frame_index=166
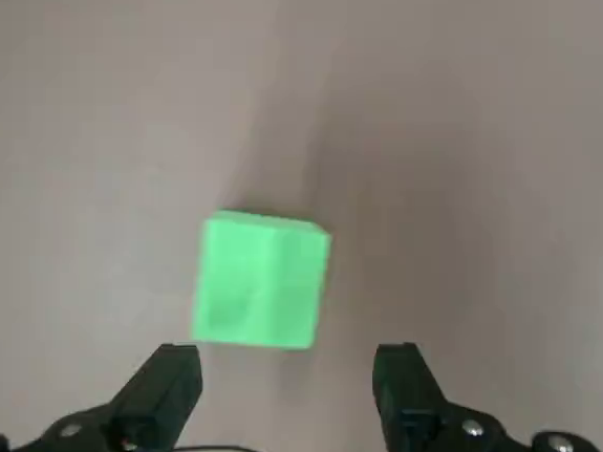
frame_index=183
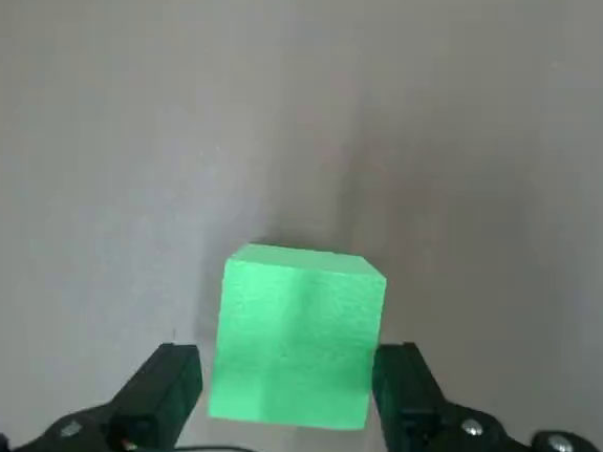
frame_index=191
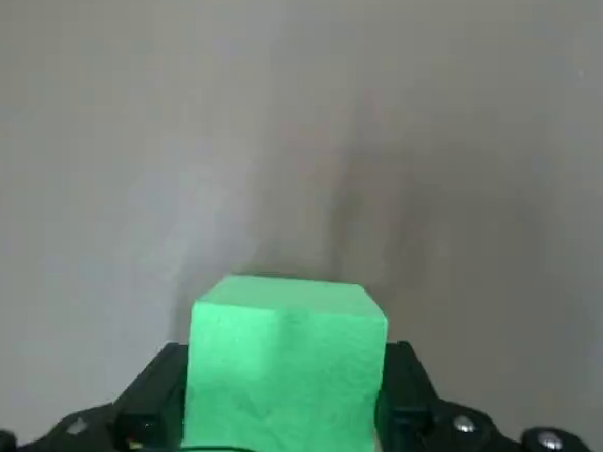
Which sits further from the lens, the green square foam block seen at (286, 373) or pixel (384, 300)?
pixel (384, 300)
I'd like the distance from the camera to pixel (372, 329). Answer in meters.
0.12
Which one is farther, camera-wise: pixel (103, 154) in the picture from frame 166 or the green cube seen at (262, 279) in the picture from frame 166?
pixel (103, 154) in the picture from frame 166
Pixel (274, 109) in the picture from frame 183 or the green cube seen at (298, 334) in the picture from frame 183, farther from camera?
pixel (274, 109) in the picture from frame 183
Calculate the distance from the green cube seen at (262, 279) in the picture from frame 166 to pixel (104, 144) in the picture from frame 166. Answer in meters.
0.13
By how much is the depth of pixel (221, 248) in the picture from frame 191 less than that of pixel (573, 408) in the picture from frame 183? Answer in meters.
0.03
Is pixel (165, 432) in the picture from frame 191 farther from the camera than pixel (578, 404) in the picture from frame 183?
nope
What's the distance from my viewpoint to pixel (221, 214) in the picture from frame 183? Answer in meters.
0.21
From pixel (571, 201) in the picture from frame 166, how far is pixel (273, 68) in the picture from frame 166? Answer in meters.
0.23
